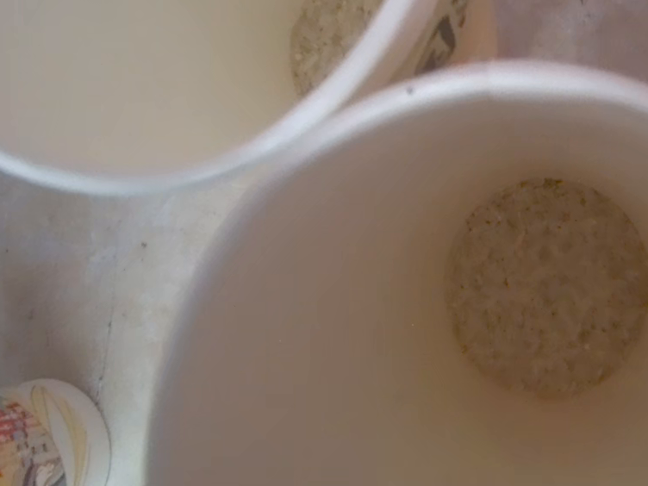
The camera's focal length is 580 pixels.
(1) If I'm looking through this camera, how far away is the point at (15, 439)?
Solution: 27.1 centimetres
(2) If I'm looking through this camera, how far away is the point at (34, 423)?
Solution: 28.1 centimetres
(3) If I'm looking through this camera, how far away is the point at (77, 177)?
Solution: 8.9 centimetres
